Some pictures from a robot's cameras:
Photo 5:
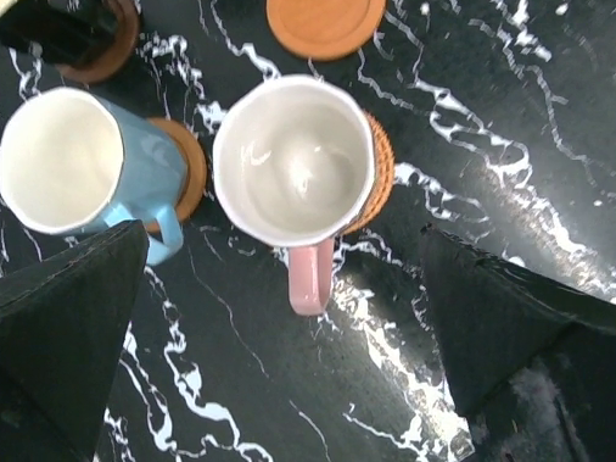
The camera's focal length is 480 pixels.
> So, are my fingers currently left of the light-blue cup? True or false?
false
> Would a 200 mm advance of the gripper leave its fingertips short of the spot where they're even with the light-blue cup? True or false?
false
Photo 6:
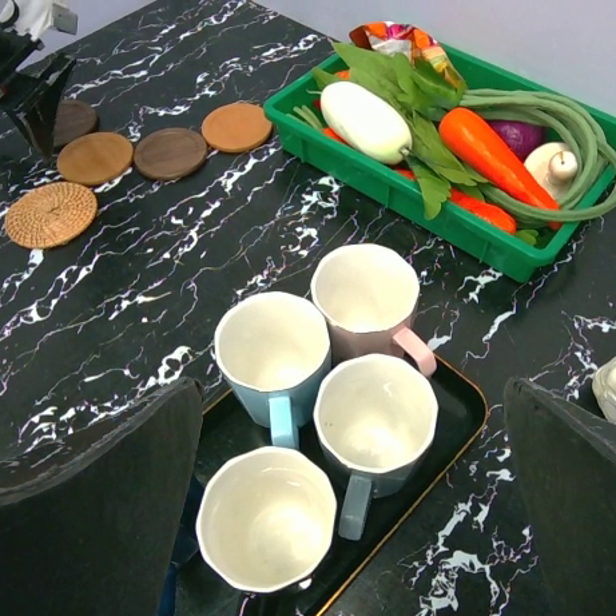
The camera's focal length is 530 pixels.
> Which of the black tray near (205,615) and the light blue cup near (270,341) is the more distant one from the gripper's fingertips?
the black tray
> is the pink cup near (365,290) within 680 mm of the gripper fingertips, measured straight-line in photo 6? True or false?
true
